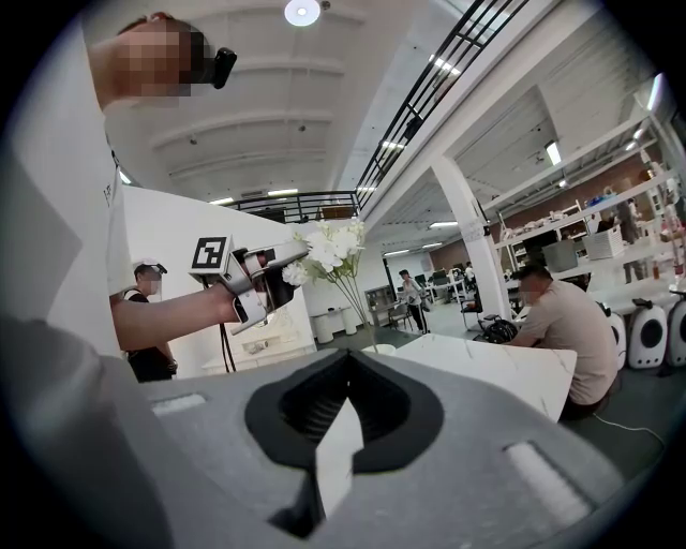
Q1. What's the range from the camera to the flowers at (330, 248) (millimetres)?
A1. 259 mm

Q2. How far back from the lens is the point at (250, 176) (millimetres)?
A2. 5147 mm

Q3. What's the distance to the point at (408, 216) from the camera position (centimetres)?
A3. 382 cm

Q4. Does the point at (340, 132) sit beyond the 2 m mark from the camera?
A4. Yes

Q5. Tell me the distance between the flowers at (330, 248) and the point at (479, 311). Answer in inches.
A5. 133 in

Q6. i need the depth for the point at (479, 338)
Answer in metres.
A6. 1.25 m

